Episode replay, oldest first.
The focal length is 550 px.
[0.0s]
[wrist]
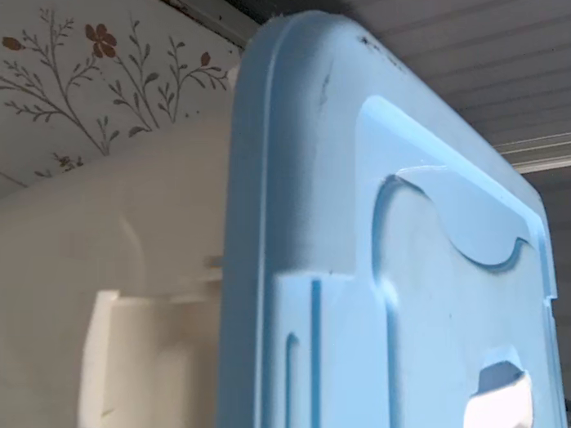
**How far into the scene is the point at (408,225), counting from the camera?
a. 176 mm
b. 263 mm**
a

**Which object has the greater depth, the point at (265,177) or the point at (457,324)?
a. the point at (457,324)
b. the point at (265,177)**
a

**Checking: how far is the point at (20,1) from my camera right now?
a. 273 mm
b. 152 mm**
a

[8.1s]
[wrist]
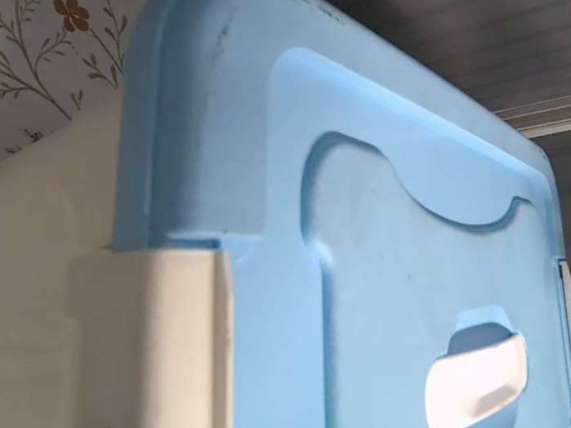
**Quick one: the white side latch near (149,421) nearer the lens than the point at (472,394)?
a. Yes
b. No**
a

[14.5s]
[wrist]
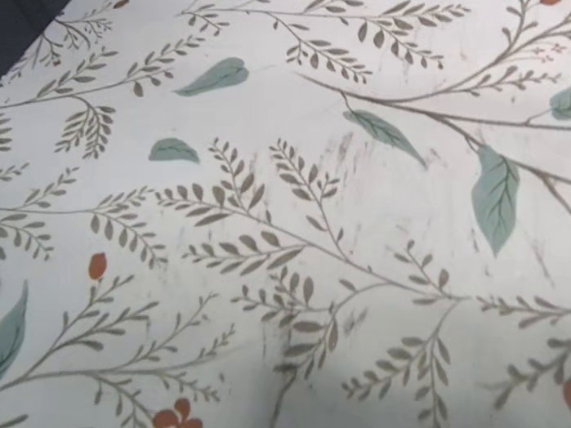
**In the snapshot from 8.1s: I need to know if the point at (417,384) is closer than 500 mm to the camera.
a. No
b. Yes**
b

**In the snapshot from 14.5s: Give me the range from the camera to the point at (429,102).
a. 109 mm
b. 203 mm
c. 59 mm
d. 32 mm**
b

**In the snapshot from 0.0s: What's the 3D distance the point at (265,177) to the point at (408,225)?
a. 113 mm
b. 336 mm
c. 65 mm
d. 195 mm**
c

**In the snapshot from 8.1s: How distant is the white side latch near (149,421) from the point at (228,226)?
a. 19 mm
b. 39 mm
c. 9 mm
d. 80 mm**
b

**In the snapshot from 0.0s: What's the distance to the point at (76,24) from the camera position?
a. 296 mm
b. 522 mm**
a

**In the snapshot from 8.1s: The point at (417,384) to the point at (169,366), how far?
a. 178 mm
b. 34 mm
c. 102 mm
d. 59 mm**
c

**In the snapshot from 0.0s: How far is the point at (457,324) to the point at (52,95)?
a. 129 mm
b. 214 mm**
b

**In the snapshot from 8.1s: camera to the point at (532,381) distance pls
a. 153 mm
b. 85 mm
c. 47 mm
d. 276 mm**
d

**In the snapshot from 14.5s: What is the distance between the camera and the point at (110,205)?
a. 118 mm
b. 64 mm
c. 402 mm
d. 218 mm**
d

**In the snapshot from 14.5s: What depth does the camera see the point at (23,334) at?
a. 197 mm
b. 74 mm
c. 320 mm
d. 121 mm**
a

